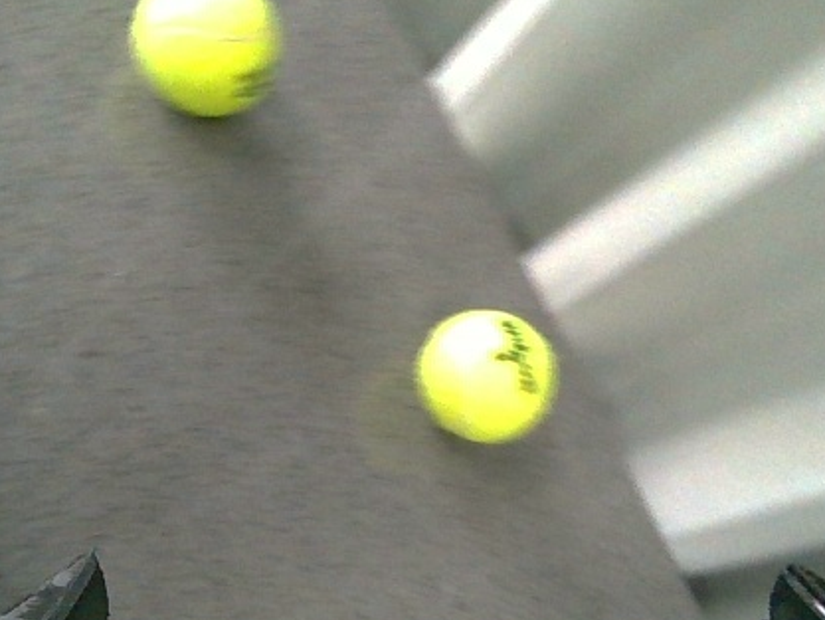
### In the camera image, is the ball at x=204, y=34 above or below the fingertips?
Above

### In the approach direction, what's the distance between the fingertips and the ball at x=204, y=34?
Roughly 31cm

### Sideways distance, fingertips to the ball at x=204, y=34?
Left: 8cm

